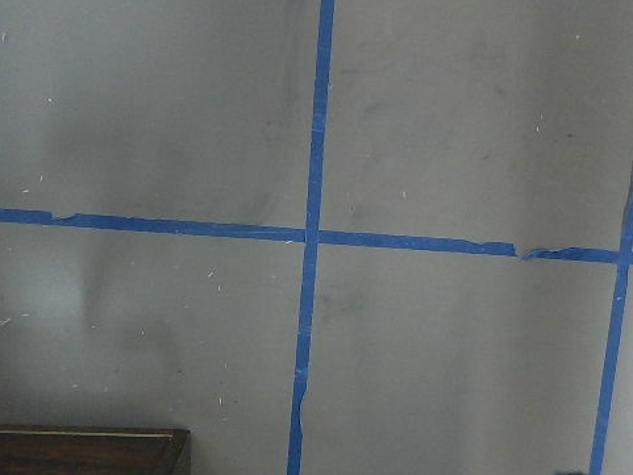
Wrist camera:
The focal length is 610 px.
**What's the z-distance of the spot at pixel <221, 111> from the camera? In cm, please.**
44.7 cm

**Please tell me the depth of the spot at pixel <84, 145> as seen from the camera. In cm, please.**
44.6 cm

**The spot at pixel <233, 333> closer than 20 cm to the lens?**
no

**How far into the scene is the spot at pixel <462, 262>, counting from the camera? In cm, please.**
46.1 cm

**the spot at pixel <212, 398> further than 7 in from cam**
yes

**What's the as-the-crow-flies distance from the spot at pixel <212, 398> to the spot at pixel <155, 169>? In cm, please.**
17.8 cm

